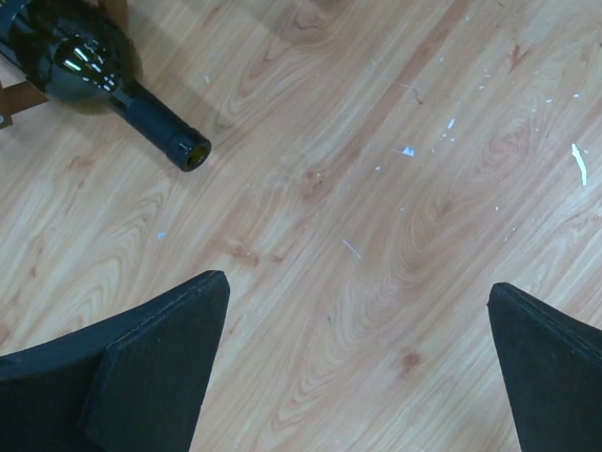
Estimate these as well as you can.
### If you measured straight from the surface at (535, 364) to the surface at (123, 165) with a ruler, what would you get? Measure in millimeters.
411

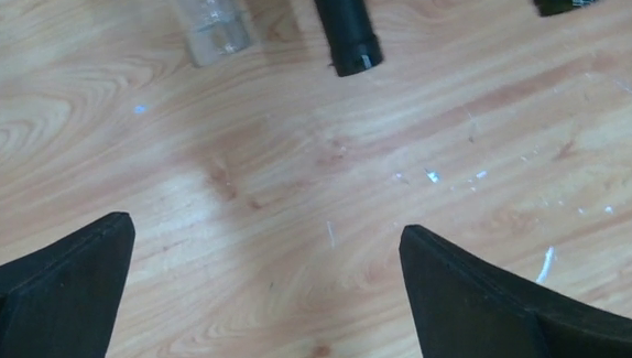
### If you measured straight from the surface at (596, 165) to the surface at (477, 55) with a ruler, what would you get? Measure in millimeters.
146

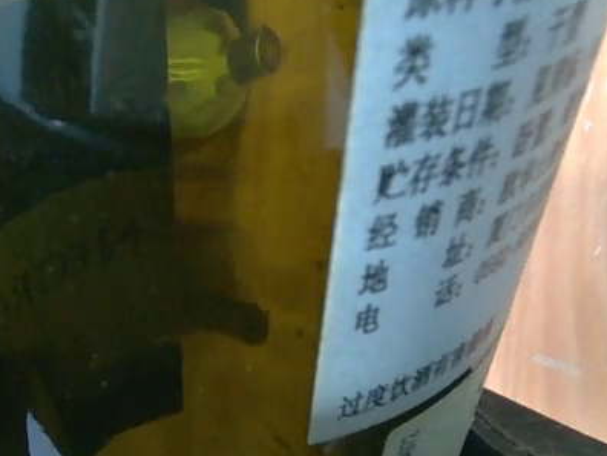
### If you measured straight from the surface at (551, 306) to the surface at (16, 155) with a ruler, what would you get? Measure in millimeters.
298

